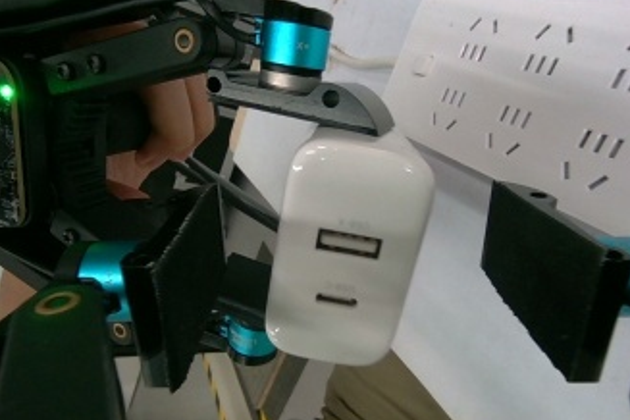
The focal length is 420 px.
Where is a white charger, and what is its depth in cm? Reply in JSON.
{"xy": [357, 199], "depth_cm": 6.7}
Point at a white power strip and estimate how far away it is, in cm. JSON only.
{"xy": [559, 91], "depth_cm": 18.2}
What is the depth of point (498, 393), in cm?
21.6
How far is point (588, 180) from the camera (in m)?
0.17
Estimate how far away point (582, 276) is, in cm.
8.2
